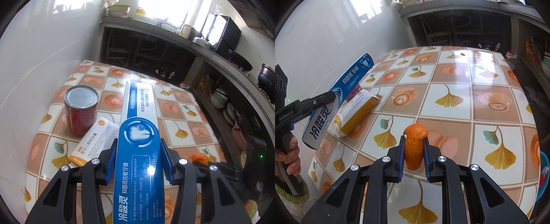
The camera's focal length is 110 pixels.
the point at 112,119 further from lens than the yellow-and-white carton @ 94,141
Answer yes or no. Yes.
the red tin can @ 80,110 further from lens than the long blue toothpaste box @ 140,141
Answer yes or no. Yes.
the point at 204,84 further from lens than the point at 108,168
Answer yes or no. Yes.
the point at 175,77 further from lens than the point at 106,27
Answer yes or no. Yes.
